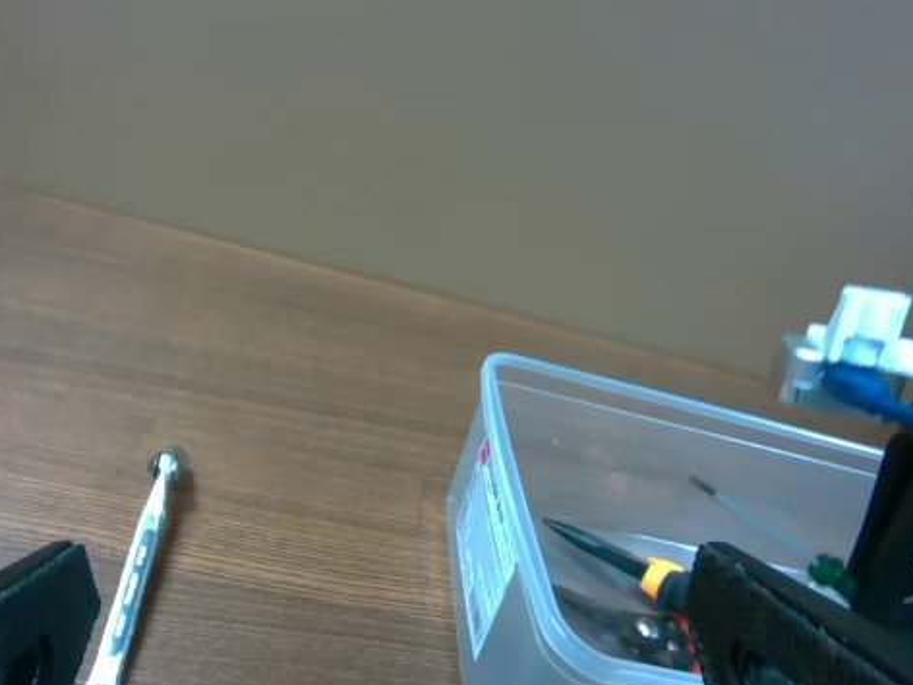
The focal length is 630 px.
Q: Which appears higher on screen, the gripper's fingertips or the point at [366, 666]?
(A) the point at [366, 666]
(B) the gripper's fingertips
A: B
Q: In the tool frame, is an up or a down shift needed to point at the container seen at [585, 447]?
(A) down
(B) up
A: A
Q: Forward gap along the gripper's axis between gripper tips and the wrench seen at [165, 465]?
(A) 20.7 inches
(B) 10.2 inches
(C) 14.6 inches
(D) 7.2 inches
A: D
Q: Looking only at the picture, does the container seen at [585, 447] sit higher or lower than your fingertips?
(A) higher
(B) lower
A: A
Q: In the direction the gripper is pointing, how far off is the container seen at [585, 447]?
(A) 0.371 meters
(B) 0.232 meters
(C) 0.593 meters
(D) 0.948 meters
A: B
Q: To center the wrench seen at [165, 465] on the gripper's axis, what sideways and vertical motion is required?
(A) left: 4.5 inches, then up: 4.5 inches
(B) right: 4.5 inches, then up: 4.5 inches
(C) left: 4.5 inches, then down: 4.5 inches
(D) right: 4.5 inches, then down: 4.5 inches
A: C
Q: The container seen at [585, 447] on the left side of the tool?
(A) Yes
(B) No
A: B
